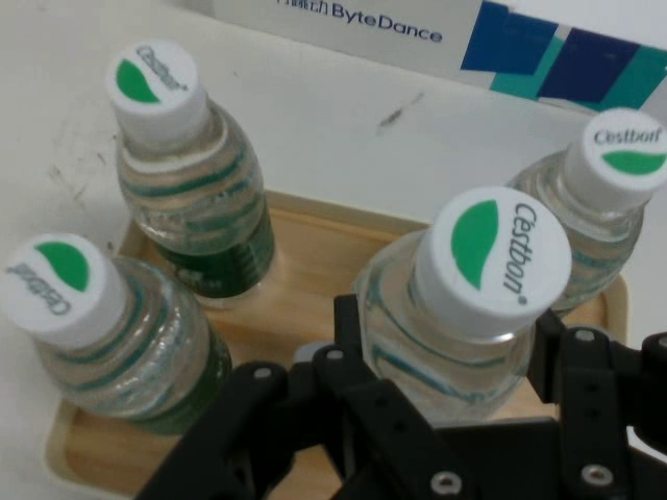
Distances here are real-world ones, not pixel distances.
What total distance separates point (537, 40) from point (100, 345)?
12.99 inches

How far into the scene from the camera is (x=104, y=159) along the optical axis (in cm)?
42.7

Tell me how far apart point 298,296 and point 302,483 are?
10.9 centimetres

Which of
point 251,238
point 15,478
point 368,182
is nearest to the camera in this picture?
point 251,238

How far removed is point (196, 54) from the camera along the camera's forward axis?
46.2cm

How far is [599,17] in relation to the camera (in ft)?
1.238

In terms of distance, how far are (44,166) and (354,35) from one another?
22.7cm

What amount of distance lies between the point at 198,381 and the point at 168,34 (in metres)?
0.309

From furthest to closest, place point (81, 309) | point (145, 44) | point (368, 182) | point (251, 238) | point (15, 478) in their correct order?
point (368, 182), point (15, 478), point (251, 238), point (145, 44), point (81, 309)

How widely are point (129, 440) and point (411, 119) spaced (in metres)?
0.277

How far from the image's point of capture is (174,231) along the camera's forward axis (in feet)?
0.874

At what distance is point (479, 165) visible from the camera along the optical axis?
1.424 ft

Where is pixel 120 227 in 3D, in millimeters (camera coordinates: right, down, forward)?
(-138, -14, 409)

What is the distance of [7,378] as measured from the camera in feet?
1.218

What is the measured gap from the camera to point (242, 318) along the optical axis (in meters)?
0.387

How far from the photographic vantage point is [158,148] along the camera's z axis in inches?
8.91

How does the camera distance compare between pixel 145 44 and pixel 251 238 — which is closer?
pixel 145 44

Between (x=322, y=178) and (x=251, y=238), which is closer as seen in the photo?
(x=251, y=238)

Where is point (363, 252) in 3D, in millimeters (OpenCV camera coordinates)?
(19, 2, 405)

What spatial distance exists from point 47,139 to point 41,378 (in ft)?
0.536

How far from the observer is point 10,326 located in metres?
0.383

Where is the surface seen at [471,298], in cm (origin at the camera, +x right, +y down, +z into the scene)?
(3.0, 1.1, 13.8)
